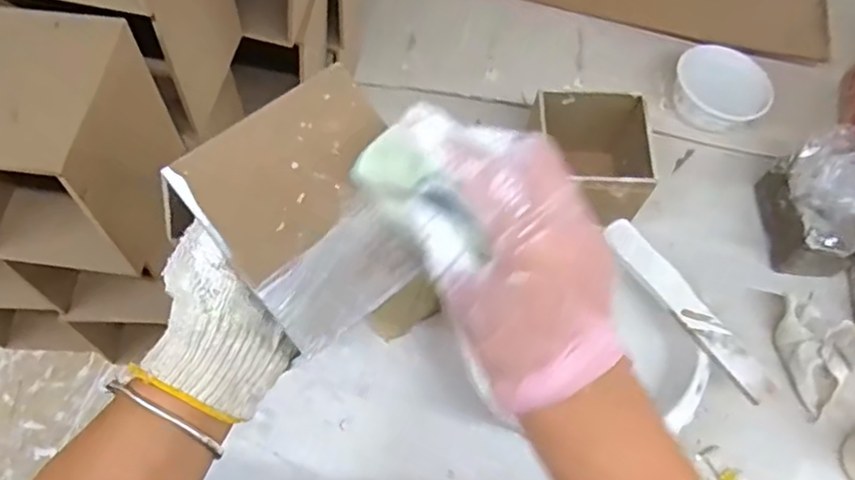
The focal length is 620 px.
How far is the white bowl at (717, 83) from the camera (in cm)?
73.9
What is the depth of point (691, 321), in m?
0.554
